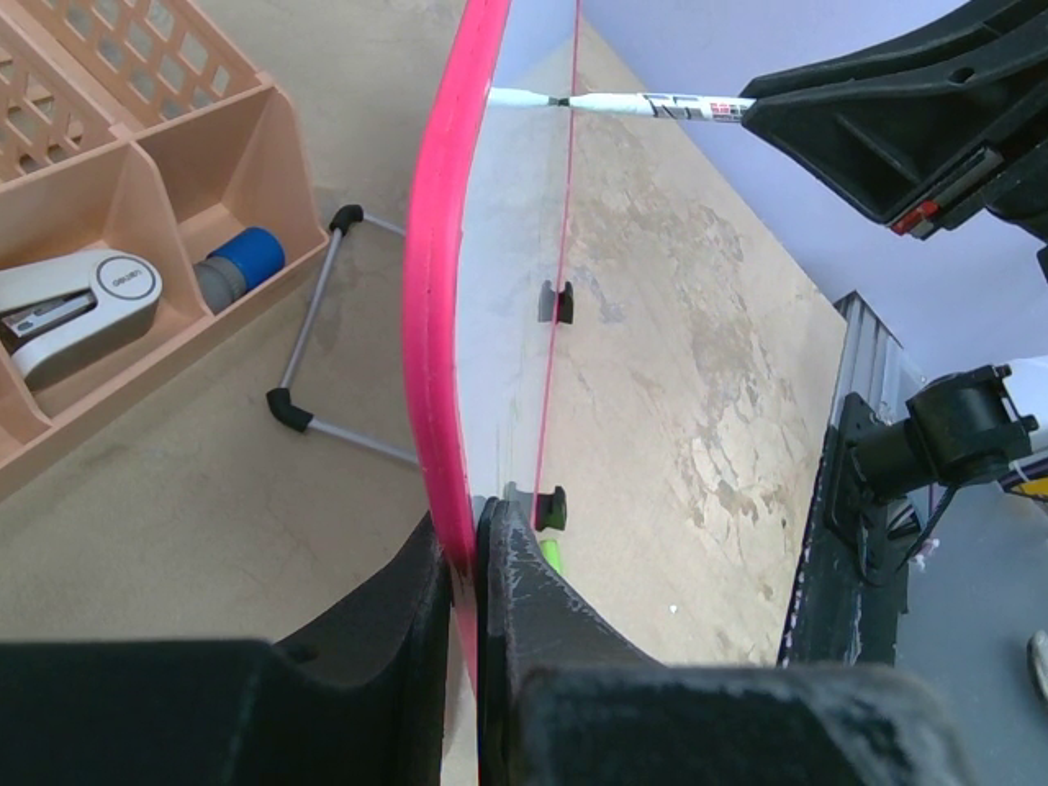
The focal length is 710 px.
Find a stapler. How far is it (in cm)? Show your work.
Position in the image: (66, 303)
Edges: (52, 259), (103, 354)
Span in the image = √((103 - 52)² + (354 - 259)²) = 108 px
Real span ≈ 4.0 cm
Depth = focal length × real span / span in the image = 710 × 4.0 / 108 = 26.3 cm
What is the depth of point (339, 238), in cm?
42.0
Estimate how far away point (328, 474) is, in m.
0.352
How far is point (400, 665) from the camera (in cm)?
6.8
